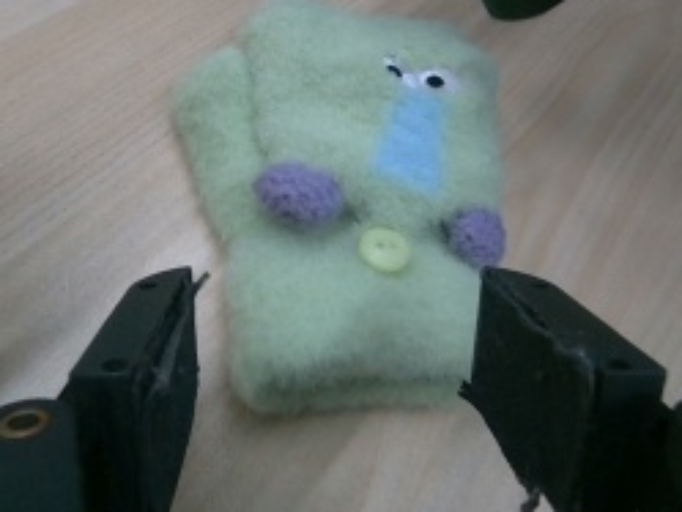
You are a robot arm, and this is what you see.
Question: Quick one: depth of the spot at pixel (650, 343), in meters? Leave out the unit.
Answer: 0.162

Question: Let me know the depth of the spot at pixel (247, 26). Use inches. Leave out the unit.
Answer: 6.2

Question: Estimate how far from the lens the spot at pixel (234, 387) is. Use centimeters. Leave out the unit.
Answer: 12.2

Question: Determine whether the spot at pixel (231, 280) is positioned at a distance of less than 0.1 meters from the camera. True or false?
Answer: False

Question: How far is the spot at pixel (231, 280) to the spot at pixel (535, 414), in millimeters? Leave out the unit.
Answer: 71

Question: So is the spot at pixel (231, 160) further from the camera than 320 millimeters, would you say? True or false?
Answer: False

